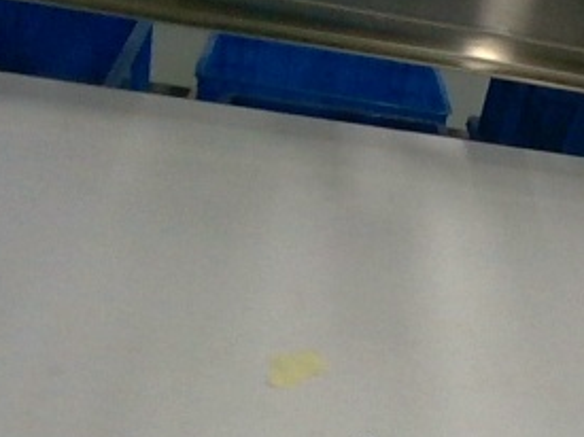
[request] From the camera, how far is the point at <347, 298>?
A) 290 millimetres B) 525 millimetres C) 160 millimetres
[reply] B
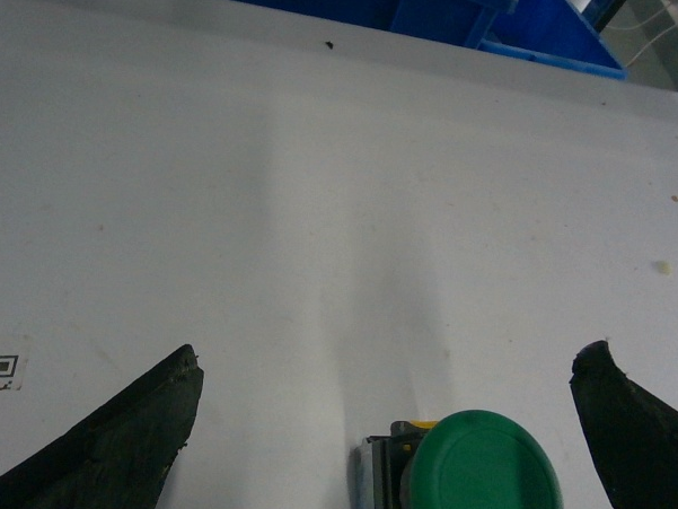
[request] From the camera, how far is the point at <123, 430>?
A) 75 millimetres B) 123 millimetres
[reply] A
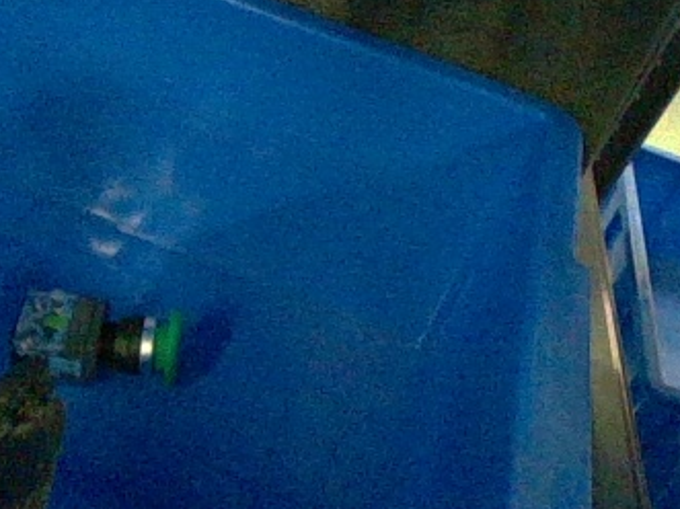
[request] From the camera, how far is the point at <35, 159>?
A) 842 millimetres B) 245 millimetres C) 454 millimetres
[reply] C
